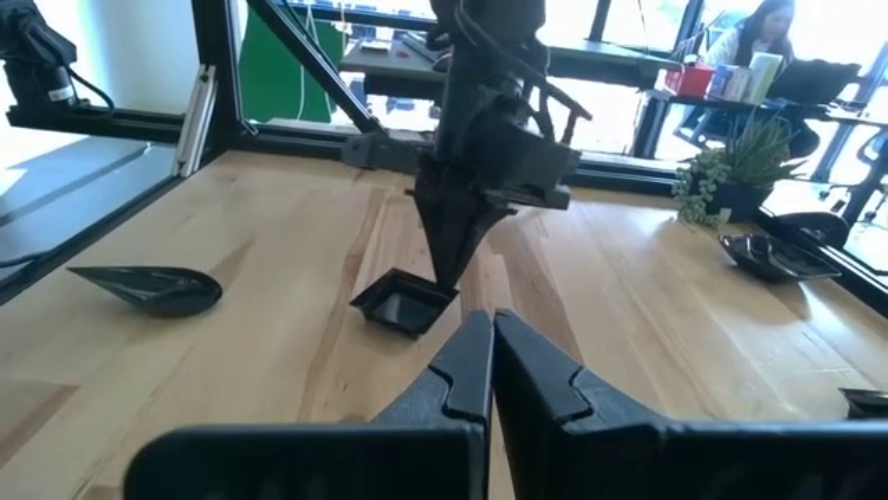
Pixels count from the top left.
Input: How wide is the square black plate @ (403,303), for grasping purposes? (Unit: mm)
Output: 61 millimeters
